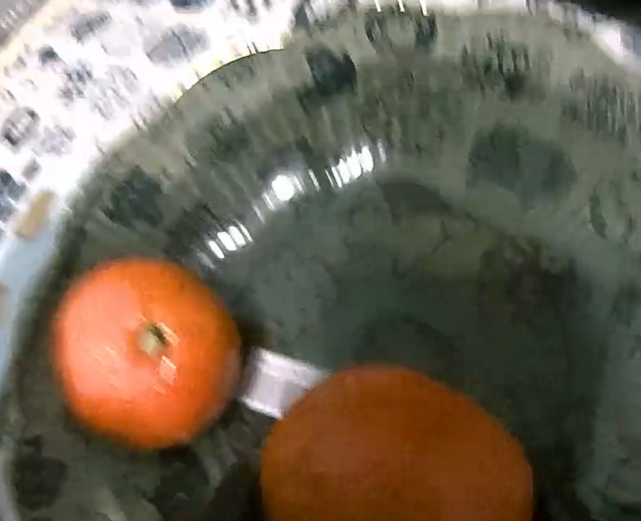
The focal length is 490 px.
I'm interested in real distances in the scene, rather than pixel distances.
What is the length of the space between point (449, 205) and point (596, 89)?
8.1 cm

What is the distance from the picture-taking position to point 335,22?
8.75 inches

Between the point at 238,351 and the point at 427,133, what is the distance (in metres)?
0.11

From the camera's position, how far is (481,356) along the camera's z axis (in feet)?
0.50

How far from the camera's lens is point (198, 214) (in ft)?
0.70

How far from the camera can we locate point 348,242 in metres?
0.19

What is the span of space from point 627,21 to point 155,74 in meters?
0.59

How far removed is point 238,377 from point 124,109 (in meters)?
0.19

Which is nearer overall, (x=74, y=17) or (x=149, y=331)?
(x=149, y=331)

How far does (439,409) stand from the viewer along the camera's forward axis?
0.09 m

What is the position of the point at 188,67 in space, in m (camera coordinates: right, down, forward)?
(-0.076, -0.111, 0.256)

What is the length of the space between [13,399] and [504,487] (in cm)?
22.3

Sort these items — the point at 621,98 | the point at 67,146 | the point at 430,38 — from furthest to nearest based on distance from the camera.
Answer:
the point at 67,146
the point at 430,38
the point at 621,98

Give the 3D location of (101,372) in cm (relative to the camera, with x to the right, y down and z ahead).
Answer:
(-6.6, 3.0, 13.3)

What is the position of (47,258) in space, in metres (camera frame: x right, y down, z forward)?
(-0.141, -0.007, 0.226)

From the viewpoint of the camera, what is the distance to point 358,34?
21.3 cm

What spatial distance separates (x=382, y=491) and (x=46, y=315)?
20.1 centimetres

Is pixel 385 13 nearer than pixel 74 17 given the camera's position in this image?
Yes

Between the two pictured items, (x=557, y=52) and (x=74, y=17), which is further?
(x=74, y=17)

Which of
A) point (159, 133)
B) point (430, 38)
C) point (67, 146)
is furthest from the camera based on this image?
point (67, 146)

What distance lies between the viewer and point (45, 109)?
0.962 feet

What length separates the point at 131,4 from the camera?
0.30 metres

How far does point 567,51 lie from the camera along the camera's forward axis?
0.583 feet
